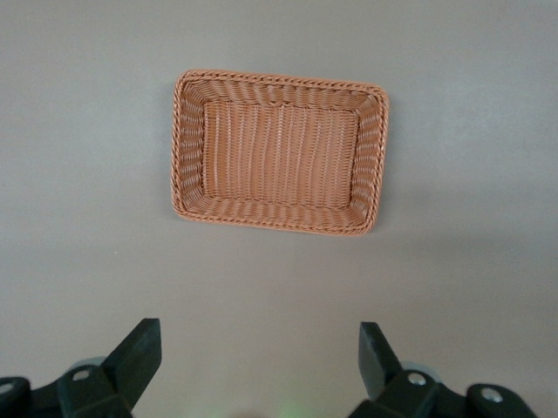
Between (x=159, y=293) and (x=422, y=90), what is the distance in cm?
61.5

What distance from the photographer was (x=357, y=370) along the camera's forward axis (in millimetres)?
671

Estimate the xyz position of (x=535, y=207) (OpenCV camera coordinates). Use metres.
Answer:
(0.459, -0.009, 0.605)

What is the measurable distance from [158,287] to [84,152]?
0.951ft

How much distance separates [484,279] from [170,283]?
599 mm

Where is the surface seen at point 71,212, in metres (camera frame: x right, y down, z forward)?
(-0.404, -0.001, 0.642)

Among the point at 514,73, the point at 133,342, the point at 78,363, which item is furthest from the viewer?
the point at 78,363

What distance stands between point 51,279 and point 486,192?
0.845m

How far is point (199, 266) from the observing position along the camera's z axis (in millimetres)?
650

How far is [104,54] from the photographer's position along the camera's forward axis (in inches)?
23.34

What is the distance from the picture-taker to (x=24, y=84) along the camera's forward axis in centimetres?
60.6

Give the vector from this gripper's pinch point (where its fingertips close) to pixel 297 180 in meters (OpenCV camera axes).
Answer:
(0.039, -0.120, 0.449)

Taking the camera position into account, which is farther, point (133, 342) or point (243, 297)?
point (243, 297)

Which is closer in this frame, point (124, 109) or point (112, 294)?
point (124, 109)

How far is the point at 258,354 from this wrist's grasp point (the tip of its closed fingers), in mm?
558

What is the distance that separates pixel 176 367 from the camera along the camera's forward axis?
2.255ft

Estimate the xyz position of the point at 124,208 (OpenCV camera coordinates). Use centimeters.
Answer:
(-29.8, -0.8, 63.7)

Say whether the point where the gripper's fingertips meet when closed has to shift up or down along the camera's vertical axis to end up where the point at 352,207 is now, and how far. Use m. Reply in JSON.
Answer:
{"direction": "up", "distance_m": 0.071}

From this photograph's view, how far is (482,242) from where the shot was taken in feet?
2.031

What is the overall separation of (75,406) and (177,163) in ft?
1.663

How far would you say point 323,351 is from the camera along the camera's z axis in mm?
667

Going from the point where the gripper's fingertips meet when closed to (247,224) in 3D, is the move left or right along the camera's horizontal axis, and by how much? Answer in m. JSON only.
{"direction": "left", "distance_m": 0.049}

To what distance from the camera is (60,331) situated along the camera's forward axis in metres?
0.684

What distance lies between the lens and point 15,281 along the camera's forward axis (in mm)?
670

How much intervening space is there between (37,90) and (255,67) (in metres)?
0.399

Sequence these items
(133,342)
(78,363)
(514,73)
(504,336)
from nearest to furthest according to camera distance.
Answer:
1. (133,342)
2. (514,73)
3. (504,336)
4. (78,363)

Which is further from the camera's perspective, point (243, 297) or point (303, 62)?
point (243, 297)
